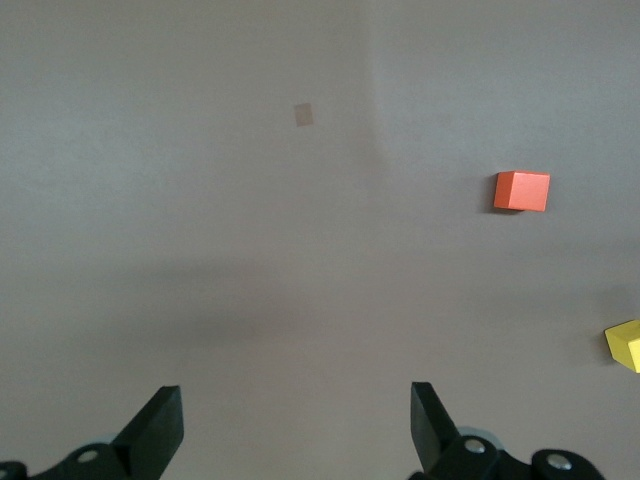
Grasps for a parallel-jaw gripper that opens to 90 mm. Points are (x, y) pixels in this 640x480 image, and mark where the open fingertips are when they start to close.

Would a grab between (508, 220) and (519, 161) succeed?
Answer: Yes

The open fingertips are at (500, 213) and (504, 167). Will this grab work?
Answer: Yes

